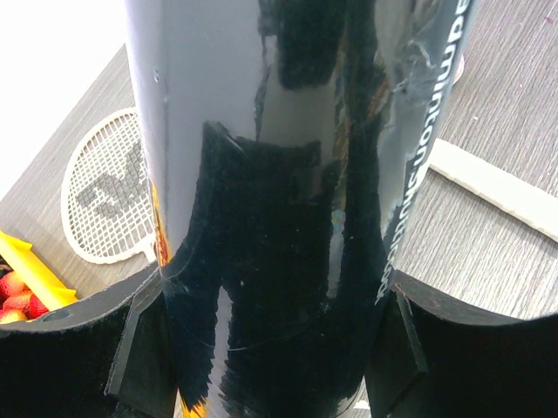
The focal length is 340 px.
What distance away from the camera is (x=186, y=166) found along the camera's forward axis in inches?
2.46

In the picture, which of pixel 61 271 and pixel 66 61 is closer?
pixel 61 271

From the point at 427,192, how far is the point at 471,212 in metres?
0.039

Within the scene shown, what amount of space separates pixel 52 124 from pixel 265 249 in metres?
0.651

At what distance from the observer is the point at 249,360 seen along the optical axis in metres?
0.081

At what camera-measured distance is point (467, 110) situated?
1.052 ft

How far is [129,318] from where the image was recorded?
0.080 meters

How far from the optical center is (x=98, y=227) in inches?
16.92

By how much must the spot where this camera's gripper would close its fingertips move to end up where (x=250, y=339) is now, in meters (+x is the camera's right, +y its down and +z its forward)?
(-0.003, 0.011, -0.072)

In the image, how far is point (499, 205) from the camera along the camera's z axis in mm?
270

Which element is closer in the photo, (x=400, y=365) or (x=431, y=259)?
(x=400, y=365)

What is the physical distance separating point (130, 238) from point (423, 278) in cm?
31.8

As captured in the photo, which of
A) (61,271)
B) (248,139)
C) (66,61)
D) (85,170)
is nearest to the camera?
(248,139)

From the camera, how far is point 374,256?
0.074m

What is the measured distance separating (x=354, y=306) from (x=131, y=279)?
6.6 cm

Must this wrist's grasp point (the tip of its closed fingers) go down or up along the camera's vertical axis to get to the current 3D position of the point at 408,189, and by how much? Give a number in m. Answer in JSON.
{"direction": "up", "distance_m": 0.023}

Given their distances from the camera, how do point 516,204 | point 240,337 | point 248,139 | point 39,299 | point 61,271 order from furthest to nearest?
point 61,271 > point 39,299 > point 516,204 > point 240,337 > point 248,139

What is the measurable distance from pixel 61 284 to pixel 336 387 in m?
0.419

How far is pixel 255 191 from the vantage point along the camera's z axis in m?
0.060

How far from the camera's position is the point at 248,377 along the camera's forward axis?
0.276 feet

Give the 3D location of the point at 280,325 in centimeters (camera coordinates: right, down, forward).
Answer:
(0.0, 2.5, 7.5)

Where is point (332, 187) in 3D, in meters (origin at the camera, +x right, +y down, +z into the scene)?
(0.009, -0.004, 0.060)

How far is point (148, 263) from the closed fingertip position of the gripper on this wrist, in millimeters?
277

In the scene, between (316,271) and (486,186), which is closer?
(316,271)

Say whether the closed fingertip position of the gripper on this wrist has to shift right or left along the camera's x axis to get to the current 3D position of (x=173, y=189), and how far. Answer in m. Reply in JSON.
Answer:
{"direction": "left", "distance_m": 0.018}

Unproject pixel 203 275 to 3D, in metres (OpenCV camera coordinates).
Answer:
(-0.016, 0.014, 0.073)

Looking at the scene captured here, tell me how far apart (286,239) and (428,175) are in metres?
0.282
